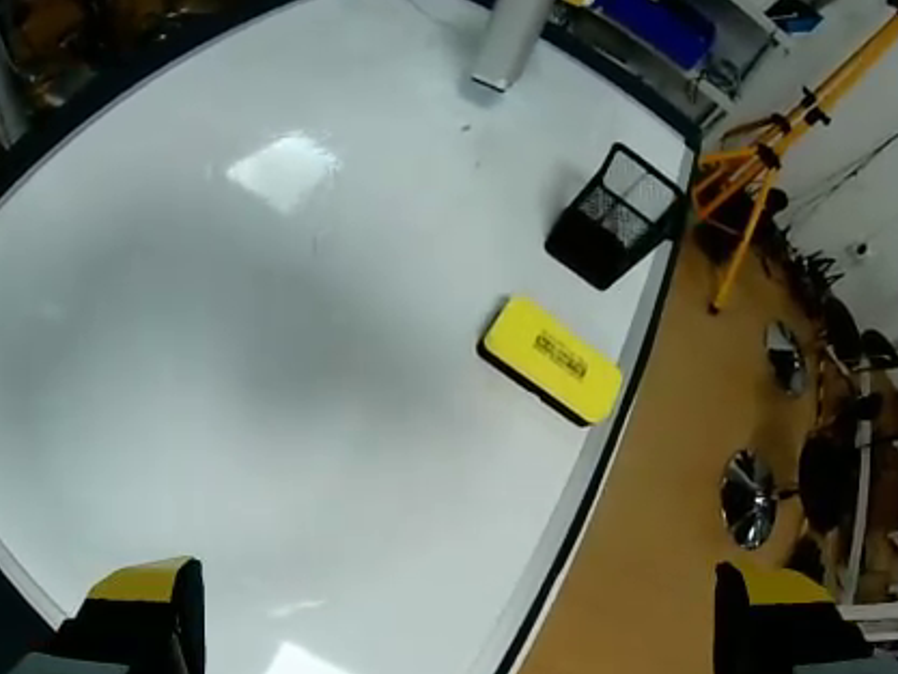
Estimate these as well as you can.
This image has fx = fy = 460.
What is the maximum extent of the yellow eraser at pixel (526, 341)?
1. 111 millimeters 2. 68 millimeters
1
